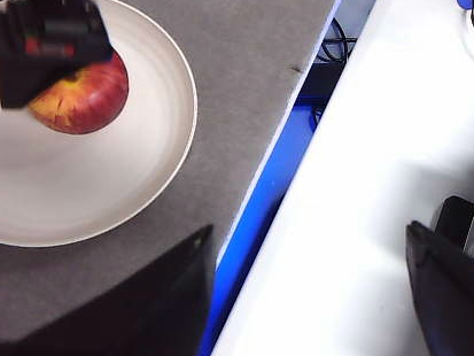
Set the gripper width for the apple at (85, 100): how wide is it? approximately 43 mm
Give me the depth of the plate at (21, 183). approximately 378 mm
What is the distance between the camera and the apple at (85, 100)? approximately 363 mm
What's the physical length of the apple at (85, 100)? approximately 65 mm
